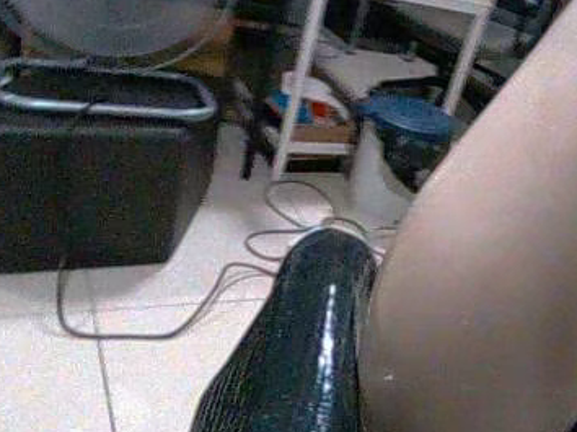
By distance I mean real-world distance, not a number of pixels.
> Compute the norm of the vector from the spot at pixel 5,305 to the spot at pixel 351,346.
118.3 centimeters
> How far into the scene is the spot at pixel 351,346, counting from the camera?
6.2 centimeters
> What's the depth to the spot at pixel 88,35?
111.5 centimeters
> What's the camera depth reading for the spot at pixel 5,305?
114.2 centimeters
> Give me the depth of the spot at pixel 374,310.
6.4 centimeters
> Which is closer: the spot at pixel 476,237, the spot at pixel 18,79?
the spot at pixel 476,237
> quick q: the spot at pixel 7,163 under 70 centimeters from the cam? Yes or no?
no
